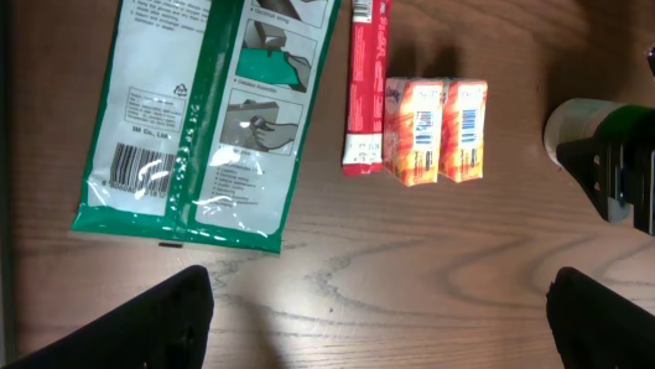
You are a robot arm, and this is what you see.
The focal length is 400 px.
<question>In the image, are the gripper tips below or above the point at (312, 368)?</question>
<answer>The gripper tips appear above the point at (312, 368) in the image.</answer>
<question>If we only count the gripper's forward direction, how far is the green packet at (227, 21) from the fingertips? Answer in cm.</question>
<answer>Approx. 20.1 centimeters.</answer>
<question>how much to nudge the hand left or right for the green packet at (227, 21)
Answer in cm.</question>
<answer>9.8 centimeters to the left, approximately.</answer>
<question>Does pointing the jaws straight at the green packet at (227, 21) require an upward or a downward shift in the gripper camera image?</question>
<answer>Looks like up.</answer>
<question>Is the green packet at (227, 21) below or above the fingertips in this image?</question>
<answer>The green packet at (227, 21) appears above the fingertips in the image.</answer>
